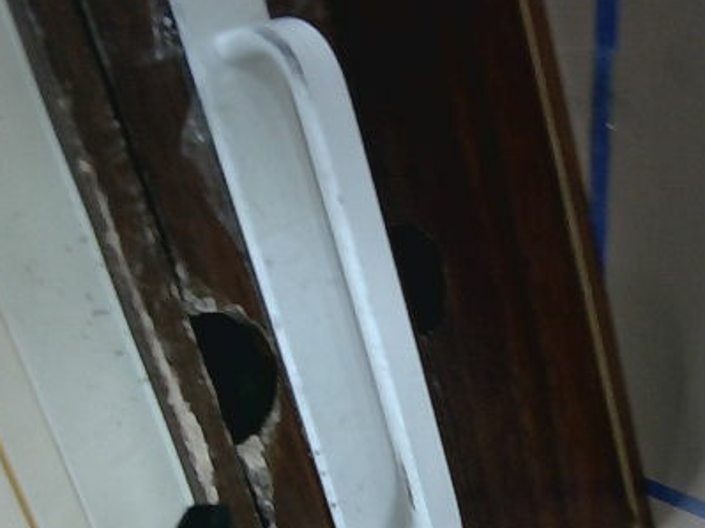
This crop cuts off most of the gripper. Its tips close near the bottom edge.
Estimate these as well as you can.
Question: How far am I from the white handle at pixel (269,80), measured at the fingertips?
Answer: 13.0 centimetres

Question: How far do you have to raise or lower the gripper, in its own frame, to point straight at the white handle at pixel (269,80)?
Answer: up by 8.6 centimetres

